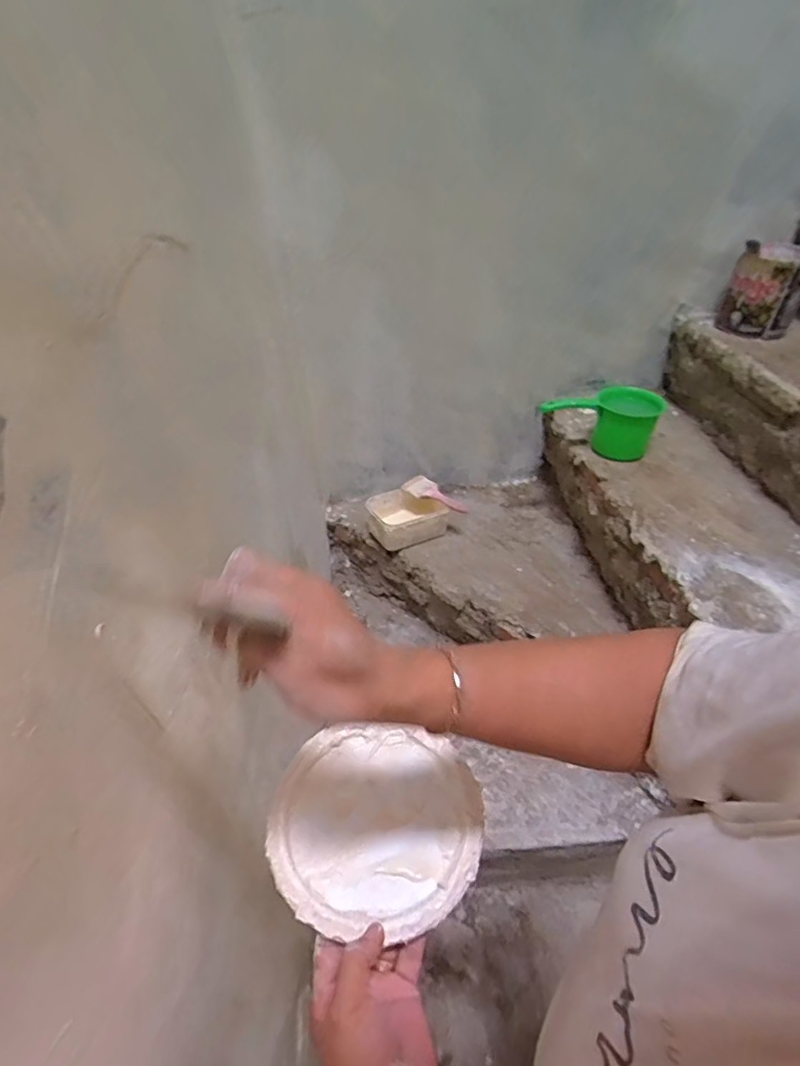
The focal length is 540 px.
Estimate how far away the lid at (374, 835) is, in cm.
45.3
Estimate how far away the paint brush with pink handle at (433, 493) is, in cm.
134.3
